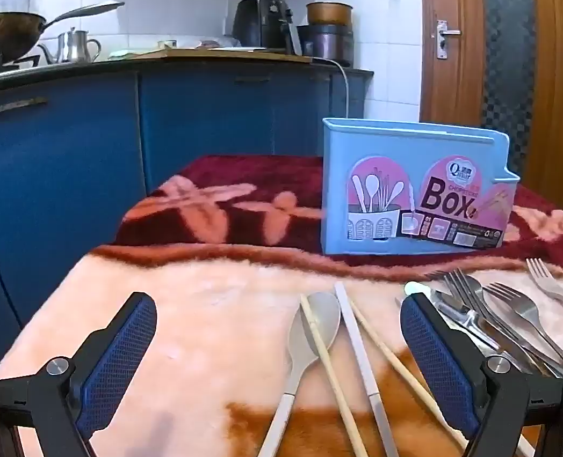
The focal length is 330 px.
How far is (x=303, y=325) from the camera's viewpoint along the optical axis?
0.194 metres

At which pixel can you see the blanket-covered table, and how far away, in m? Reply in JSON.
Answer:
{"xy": [192, 321], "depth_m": 0.195}

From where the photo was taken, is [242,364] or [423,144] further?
[423,144]

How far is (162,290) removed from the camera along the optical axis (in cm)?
22.1

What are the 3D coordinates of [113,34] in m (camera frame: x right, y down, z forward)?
(-0.600, -0.676, 0.914)

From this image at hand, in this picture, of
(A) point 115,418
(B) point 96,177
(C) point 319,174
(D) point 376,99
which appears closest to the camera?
(A) point 115,418

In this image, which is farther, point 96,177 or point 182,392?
point 96,177

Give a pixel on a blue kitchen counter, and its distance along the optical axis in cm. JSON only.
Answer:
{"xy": [47, 137], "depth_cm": 47.8}

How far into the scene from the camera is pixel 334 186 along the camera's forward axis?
0.856 ft

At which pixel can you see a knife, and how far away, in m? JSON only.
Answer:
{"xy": [486, 326], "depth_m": 0.170}

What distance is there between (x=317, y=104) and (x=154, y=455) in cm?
123.5

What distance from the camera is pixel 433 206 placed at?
0.255 m

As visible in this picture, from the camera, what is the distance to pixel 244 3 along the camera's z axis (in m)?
1.110

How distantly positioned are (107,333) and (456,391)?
9.4 cm

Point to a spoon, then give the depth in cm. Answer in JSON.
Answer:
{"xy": [326, 317], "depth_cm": 20.0}

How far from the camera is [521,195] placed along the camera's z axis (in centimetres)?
41.1

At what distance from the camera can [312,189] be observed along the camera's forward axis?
417 mm

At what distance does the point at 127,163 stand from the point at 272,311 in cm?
57.6

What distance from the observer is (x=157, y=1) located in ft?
3.274

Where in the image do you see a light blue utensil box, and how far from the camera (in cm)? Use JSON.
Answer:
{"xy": [418, 191], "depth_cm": 25.0}

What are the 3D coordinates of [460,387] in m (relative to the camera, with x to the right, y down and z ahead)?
(0.043, 0.039, 0.065)

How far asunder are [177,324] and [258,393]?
0.234ft
